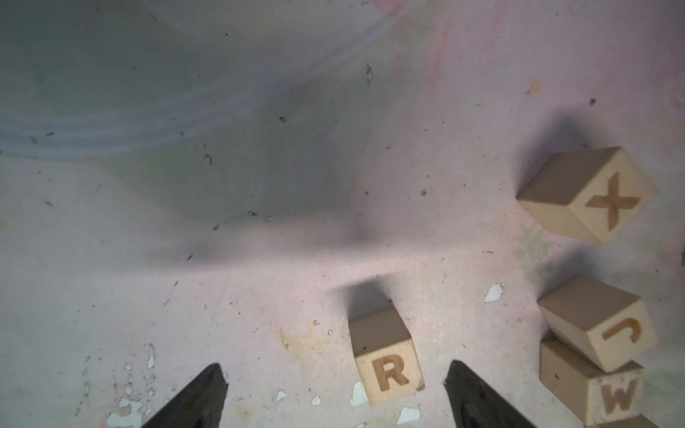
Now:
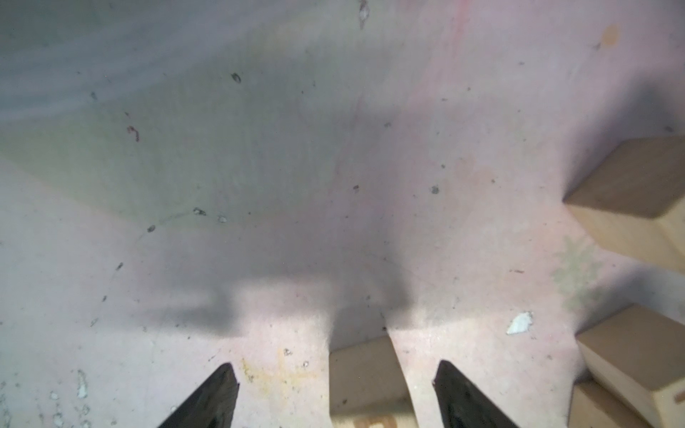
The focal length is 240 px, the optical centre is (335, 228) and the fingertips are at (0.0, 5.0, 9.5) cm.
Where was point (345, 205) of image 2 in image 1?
[359, 206]
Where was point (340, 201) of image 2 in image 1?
[355, 203]
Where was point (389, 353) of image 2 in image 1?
[395, 316]
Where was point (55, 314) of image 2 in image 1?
[137, 297]
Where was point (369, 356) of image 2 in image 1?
[380, 320]
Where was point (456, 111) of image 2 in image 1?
[435, 137]
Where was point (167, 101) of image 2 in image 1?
[233, 136]
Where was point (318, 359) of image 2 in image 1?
[339, 327]
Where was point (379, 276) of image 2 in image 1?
[385, 258]
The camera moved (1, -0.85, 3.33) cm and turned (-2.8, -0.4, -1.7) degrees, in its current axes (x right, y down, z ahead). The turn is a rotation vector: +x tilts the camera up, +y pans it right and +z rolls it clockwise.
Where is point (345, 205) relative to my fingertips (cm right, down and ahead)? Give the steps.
In image 1: (359, 206)
Lens distortion: small
Without the rotation = (359, 206) rotated by (2.8, 0.4, 1.7) degrees = (362, 195)
Parallax in x = 362 - 345 = 17 px
Pixels from centre = 362 - 335 = 27 px
Depth = (focal length × move right - pixels from centre × move ahead) / parallax = (240 × 1 - 27 × 3.33) / 17 = (240 - 89.91) / 17 = 150.09 / 17 = 8.8 cm
Right of the camera = (x - centre x) × depth / focal length = (345 - 335) × 8.8 / 240 = 0.4 cm
Down from the camera = (y - centre y) × depth / focal length = (205 - 228) × 8.8 / 240 = -0.8 cm
From the fingertips = (right, down, depth) - fingertips = (0.4, -0.8, 8.8) - (0.0, 5.0, 9.5) = (0.4, -5.8, -0.7) cm
If I closed now, would that point be between the fingertips? no
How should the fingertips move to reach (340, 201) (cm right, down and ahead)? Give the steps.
In image 1: (355, 203)
Lens distortion: small
Without the rotation = (355, 203) rotated by (2.8, 0.4, 1.7) degrees = (358, 192)
Parallax in x = 358 - 340 = 18 px
Pixels from centre = 358 - 335 = 23 px
Depth = (focal length × move right - pixels from centre × move ahead) / parallax = (240 × 1 - 23 × 3.33) / 18 = (240 - 76.59) / 18 = 163.41 / 18 = 9.1 cm
Right of the camera = (x - centre x) × depth / focal length = (340 - 335) × 9.1 / 240 = 0.2 cm
Down from the camera = (y - centre y) × depth / focal length = (201 - 228) × 9.1 / 240 = -1.0 cm
From the fingertips = (right, down, depth) - fingertips = (0.2, -1.0, 9.1) - (0.0, 5.0, 9.5) = (0.2, -6.0, -0.4) cm
If I closed now, would that point be between the fingertips? no
